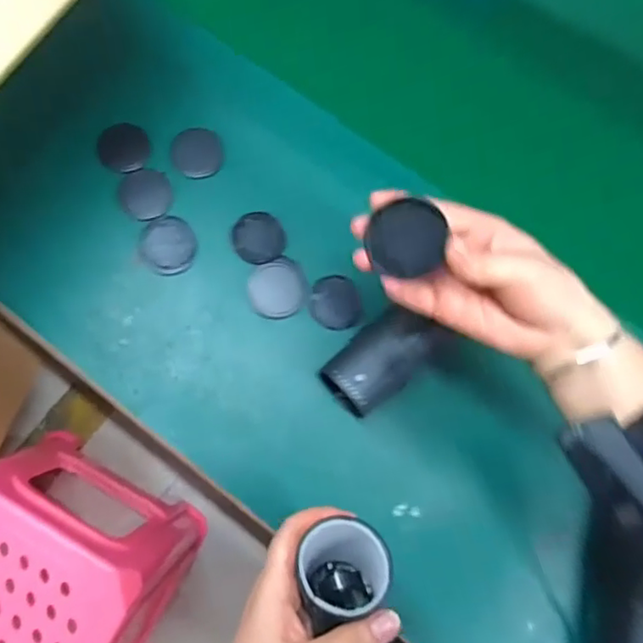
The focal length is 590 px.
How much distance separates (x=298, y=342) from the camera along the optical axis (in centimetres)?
53.5

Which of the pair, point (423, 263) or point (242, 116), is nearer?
point (423, 263)

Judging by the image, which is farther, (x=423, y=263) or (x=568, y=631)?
(x=568, y=631)

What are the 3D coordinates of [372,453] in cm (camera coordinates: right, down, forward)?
(4.1, 11.4, 53.2)

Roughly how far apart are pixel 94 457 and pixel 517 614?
2.929 feet

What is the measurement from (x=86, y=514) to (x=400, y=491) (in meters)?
0.923

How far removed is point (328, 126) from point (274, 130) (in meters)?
0.058

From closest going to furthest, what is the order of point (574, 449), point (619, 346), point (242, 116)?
1. point (574, 449)
2. point (619, 346)
3. point (242, 116)

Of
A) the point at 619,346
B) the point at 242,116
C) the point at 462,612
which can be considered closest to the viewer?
the point at 619,346

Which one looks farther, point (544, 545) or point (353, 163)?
point (353, 163)

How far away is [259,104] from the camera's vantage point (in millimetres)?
586

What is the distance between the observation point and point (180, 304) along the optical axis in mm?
530

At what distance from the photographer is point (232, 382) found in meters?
0.521

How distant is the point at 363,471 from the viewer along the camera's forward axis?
1.736 ft

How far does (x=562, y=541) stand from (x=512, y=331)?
239 mm

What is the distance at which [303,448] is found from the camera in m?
0.527

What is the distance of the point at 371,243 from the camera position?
376mm

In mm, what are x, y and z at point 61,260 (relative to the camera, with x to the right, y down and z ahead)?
(-250, -59, 532)

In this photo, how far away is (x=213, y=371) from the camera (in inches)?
20.47

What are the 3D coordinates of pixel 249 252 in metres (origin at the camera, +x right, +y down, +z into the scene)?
(-0.070, -0.066, 0.548)

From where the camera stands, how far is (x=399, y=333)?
0.497m

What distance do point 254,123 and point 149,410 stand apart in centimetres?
30.0

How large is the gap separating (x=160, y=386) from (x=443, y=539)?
277 mm
